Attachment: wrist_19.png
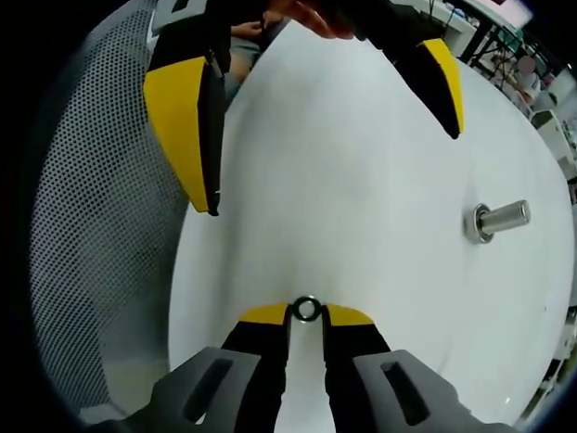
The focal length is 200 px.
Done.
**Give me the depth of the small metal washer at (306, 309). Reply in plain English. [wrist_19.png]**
The camera is 11.8 cm from the small metal washer at (306, 309).

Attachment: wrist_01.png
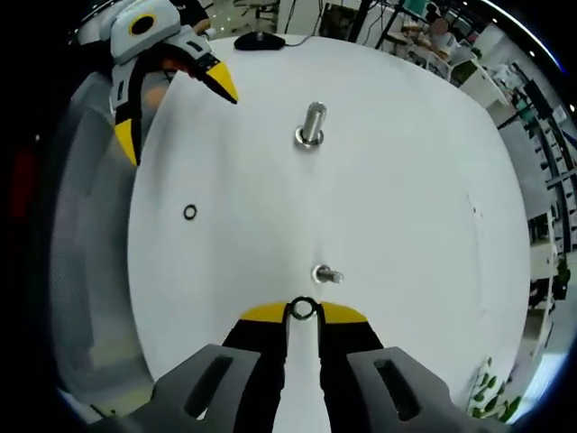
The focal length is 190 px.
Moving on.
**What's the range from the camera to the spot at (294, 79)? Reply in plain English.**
It's about 26.1 cm away.

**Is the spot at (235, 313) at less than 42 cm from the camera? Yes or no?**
yes

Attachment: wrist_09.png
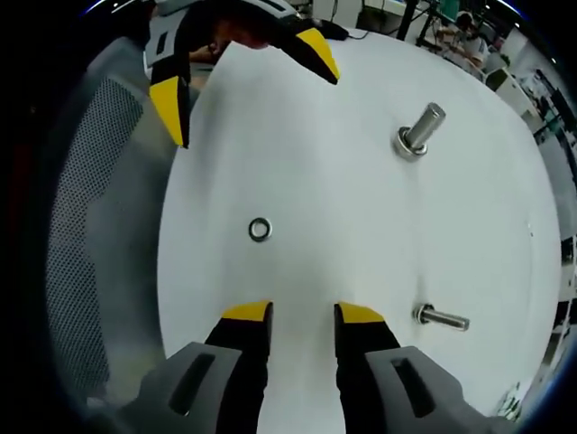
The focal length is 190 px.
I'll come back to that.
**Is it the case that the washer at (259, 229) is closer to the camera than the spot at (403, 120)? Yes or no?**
yes

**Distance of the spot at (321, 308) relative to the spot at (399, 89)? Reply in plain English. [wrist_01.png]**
I'd say 43.8 cm.

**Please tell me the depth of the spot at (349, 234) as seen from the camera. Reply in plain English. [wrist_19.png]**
12.7 cm or so.

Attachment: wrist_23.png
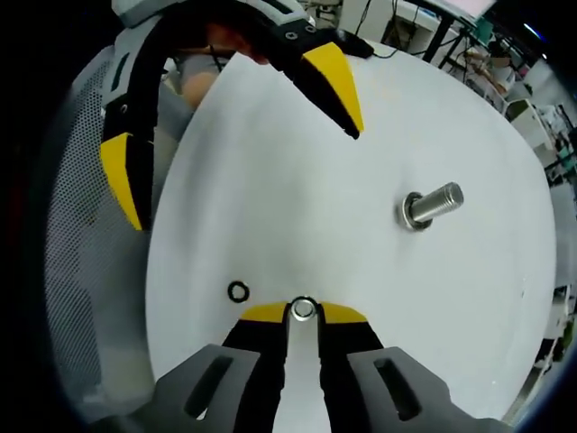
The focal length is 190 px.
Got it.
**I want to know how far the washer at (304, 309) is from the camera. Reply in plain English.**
Depth: 12.7 cm.

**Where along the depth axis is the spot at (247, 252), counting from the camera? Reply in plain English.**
Roughly 15.2 cm from the viewpoint.

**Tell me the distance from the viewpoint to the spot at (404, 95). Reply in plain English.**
Around 19.7 cm.

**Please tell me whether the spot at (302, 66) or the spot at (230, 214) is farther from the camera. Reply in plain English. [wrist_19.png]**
The spot at (302, 66) is deeper.

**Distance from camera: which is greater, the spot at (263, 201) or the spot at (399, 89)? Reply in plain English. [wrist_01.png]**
I'd go with the spot at (399, 89).

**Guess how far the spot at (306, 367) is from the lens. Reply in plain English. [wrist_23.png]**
It's 13.0 cm away.

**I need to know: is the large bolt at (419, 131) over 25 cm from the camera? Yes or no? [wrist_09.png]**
no

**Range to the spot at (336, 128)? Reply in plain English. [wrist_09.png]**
Depth: 17.3 cm.

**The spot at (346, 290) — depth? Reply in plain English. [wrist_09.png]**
The depth is 13.8 cm.

